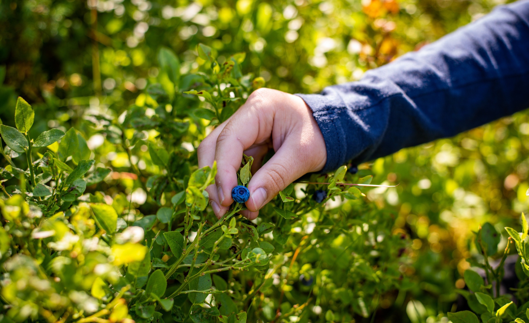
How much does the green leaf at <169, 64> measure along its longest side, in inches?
1.3 in
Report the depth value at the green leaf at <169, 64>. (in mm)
346 mm
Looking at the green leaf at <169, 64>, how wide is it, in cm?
1.5 cm
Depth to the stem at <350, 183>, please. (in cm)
27.0 cm
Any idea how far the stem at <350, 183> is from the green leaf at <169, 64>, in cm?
17.7 cm
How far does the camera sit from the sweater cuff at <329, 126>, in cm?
29.9 cm
